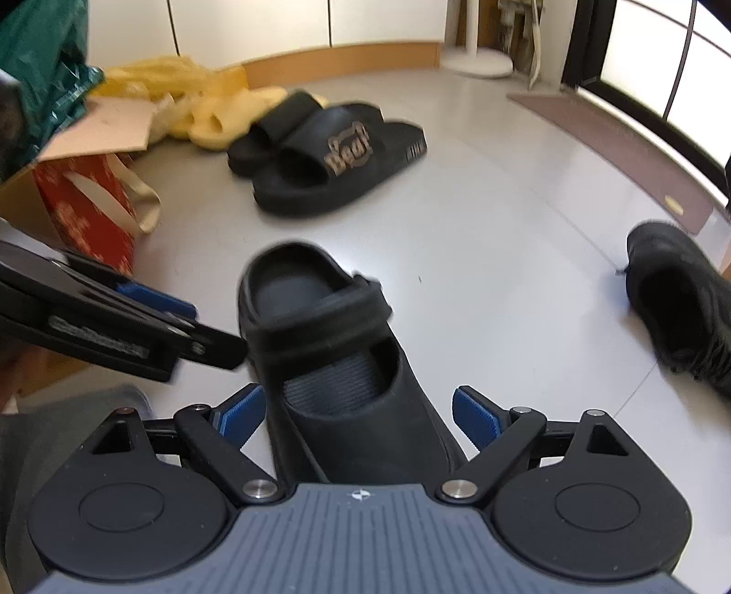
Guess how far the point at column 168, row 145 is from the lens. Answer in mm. Around 540mm.
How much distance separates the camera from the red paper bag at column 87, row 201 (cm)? Roughly 23.6cm.
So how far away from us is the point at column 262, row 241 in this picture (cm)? It's 36.4cm away.
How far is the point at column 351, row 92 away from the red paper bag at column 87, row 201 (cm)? About 62.3cm, straight-line.
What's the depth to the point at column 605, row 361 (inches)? Estimated at 10.8in.
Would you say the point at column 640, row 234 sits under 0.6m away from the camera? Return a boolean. true
